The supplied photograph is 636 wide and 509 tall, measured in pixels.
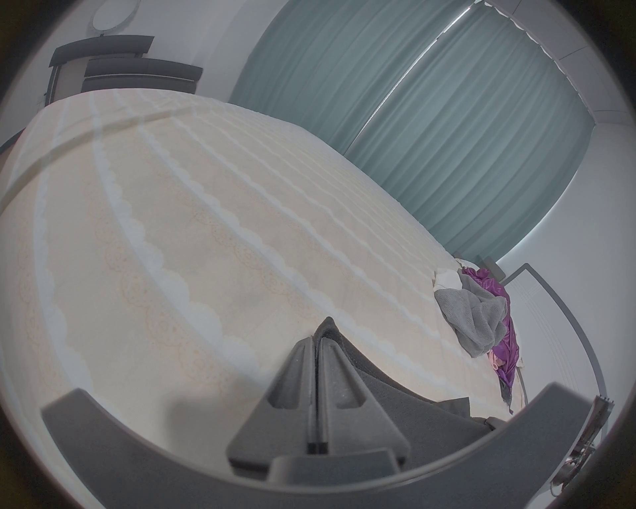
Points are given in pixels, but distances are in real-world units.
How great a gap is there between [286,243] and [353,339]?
109 mm

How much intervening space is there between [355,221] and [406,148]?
1.269 meters

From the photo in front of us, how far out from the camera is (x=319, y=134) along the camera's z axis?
4.340ft

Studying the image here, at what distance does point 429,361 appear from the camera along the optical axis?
16.9 centimetres

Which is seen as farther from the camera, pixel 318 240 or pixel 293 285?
pixel 318 240

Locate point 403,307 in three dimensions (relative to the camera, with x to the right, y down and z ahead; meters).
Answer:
(0.117, 0.072, 0.213)

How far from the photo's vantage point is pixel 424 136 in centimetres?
101.5

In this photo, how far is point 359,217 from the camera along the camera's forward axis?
1.127 feet

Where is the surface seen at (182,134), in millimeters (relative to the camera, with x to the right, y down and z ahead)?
(-215, -191, 193)

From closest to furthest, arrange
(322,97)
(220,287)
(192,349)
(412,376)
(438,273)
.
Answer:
(192,349) → (220,287) → (412,376) → (438,273) → (322,97)

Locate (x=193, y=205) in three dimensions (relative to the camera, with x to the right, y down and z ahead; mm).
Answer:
(-113, -45, 132)

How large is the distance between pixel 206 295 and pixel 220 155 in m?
0.219

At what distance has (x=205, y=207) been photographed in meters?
0.139

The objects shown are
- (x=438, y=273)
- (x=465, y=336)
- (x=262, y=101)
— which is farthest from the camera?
(x=262, y=101)

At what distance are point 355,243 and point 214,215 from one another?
19.1 cm

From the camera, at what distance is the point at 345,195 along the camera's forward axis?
1.295 feet

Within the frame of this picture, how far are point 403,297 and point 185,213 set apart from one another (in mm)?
280

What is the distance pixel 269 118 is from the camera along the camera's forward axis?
2.350 ft

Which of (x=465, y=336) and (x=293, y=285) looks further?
(x=465, y=336)

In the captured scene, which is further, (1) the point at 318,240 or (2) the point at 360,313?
(1) the point at 318,240

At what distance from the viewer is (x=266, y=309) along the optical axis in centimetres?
11.4

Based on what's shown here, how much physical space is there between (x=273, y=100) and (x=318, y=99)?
19.53 inches

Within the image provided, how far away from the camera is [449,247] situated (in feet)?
4.254
